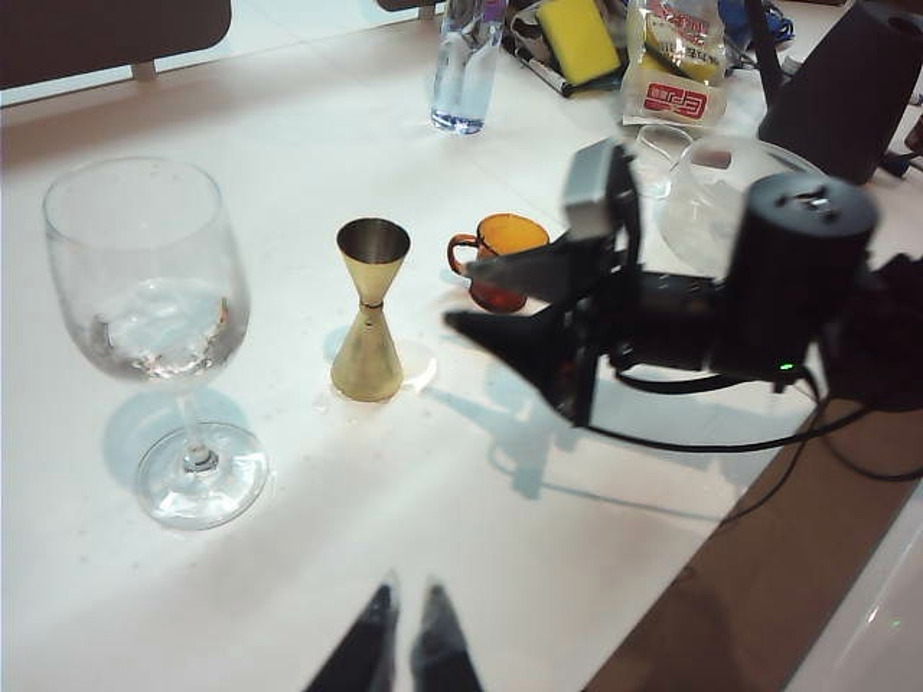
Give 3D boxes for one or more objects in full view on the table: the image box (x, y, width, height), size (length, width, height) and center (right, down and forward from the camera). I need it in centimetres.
1. clear wine glass: [43, 157, 225, 372]; [7.0, 7.0, 19.2]; [-14.3, 1.3, 33.1] cm
2. gold metal jigger: [332, 219, 79, 183]; [5.3, 4.6, 11.3]; [-6.1, -1.8, 43.1] cm

